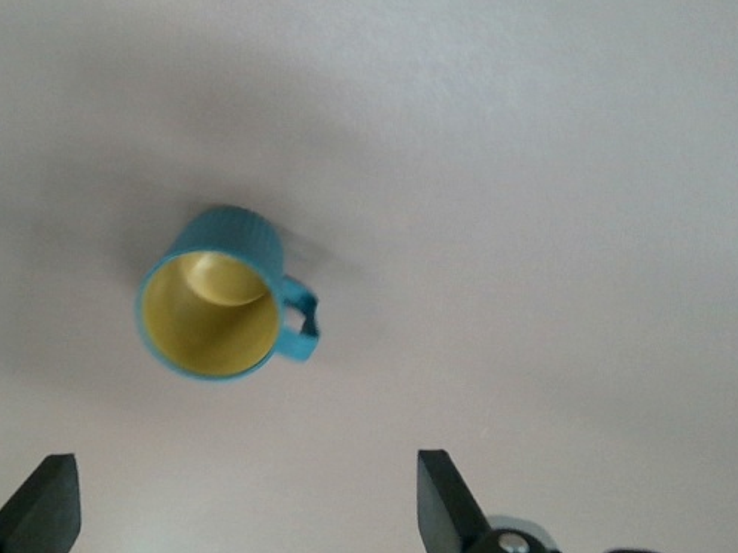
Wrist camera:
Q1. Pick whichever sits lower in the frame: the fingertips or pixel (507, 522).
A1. pixel (507, 522)

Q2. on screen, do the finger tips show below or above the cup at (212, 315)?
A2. below

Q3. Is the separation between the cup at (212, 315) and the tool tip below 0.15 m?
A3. no

